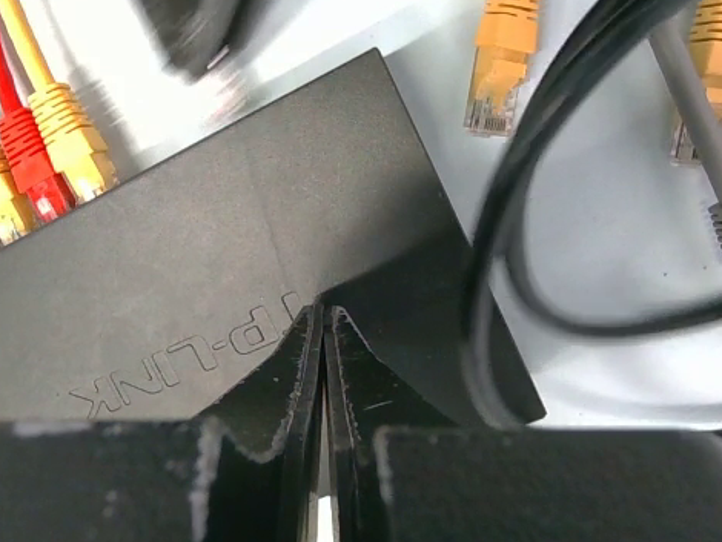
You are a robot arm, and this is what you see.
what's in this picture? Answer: A dark TP-LINK network box on a light surface with yellow and red network cables around it, a black cable looping on the right, and the gripper's dark jaws at the bottom.
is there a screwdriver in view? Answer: No, I don't see a screwdriver.
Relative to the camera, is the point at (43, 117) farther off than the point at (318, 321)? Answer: Yes
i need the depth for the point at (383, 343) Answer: Roughly 146 mm
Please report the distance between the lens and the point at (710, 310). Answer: Roughly 158 mm
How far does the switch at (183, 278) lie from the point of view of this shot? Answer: Roughly 149 mm
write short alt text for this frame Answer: Gripper jaws over a dark TP-LINK box surrounded by network cables.
